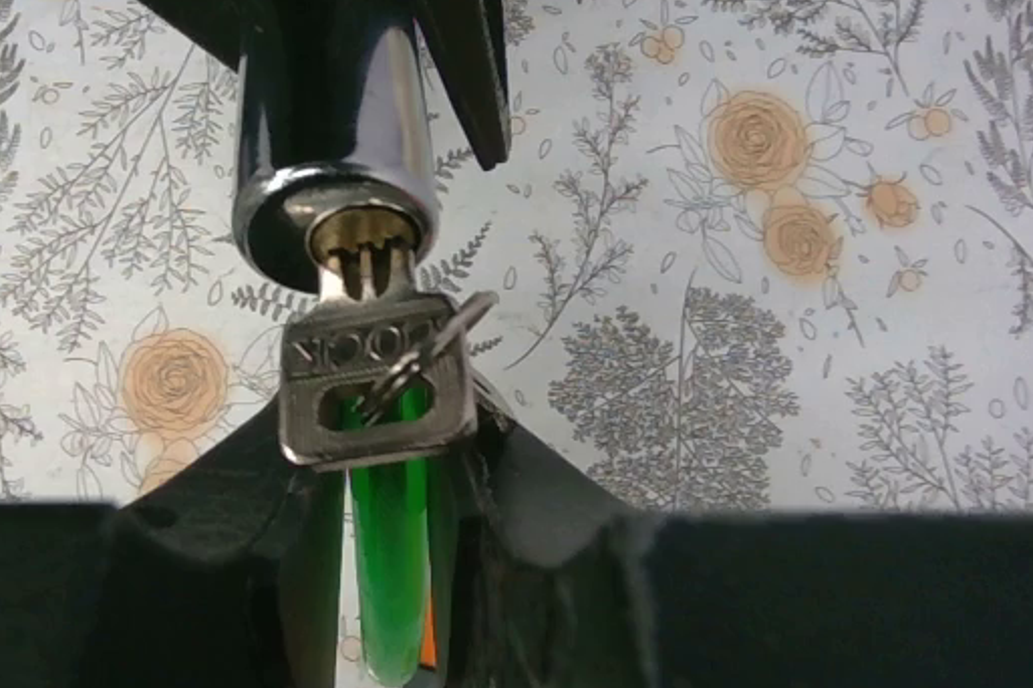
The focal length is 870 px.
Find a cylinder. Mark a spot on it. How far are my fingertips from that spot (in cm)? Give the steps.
Where the fingertips would meet: pixel (388, 360), depth ≈ 14.9 cm
Cylinder: pixel (333, 137), depth ≈ 8.8 cm
Ahead = object depth − fingertip depth = 8.8 − 14.9 = -6.1 cm
Right of the fingertips ≈ -0.5 cm
Down from the fingertips ≈ -3.0 cm
Straight-line distance = √(ahead² + right² + down²) = √((-6.1)² + (-0.5)² + (-3.0)²) = 6.8 cm
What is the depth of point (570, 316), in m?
0.322
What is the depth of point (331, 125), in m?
0.089
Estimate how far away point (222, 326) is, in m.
0.321
